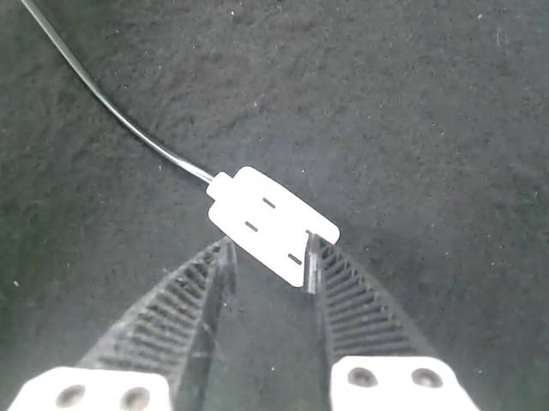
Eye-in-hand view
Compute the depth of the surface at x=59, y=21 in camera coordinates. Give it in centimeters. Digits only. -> 18.5
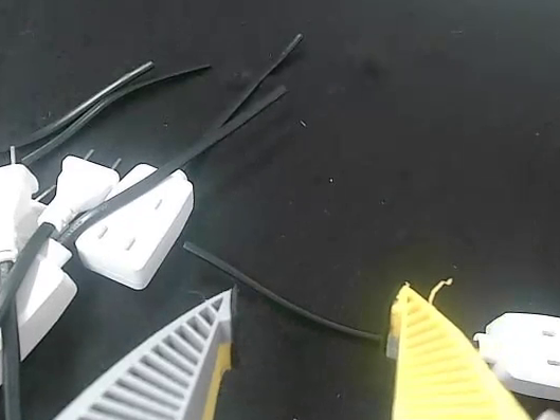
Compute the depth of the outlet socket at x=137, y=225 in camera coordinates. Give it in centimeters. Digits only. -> 19.5
